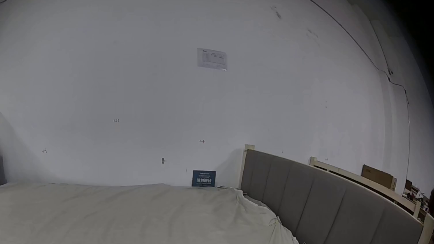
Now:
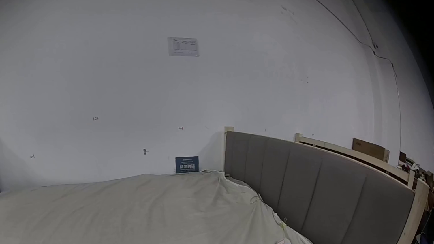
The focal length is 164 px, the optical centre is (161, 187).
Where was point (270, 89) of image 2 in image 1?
[291, 110]
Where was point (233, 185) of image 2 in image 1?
[251, 205]
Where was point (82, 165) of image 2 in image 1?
[96, 167]
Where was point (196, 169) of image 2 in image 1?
[212, 184]
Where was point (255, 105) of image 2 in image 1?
[276, 126]
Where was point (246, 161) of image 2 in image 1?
[267, 182]
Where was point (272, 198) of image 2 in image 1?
[291, 221]
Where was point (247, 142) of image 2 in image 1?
[269, 163]
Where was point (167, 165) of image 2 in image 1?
[184, 177]
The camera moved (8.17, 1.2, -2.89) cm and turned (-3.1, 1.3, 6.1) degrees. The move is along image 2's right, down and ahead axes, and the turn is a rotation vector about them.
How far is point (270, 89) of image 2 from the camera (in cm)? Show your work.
Same point in image 1: (291, 110)
Lens distortion: too large to triangulate
Depth by eye ≈ 101.9 cm
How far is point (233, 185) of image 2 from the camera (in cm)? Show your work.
Same point in image 1: (251, 205)
Lens distortion: too large to triangulate
Depth by eye ≈ 82.3 cm
